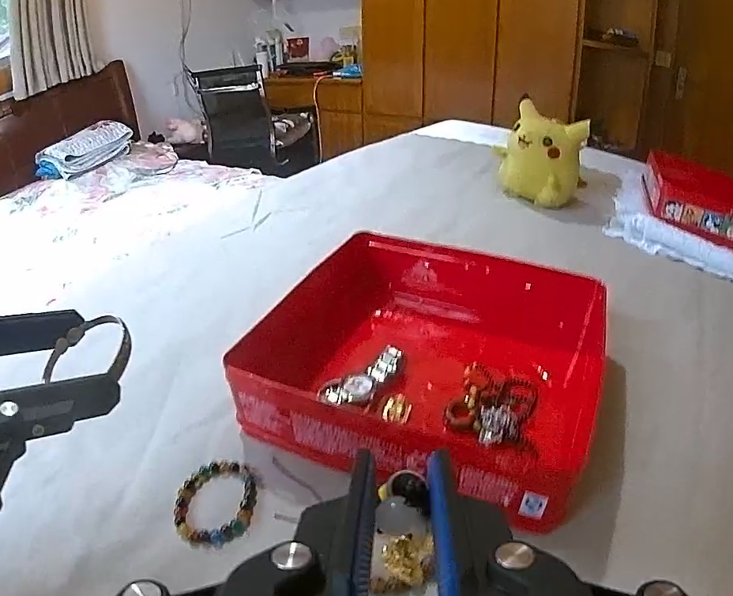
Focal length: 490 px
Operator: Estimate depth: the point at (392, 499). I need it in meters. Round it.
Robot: Estimated at 0.11 meters.
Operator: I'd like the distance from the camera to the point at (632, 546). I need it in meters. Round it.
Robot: Somewhere near 0.25 meters.
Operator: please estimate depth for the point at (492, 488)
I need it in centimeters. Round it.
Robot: Depth: 26 centimeters.
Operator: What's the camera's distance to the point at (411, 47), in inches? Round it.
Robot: It's about 85 inches away.
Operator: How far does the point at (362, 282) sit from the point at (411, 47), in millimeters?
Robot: 2084 millimeters
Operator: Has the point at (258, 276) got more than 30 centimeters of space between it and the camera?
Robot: Yes
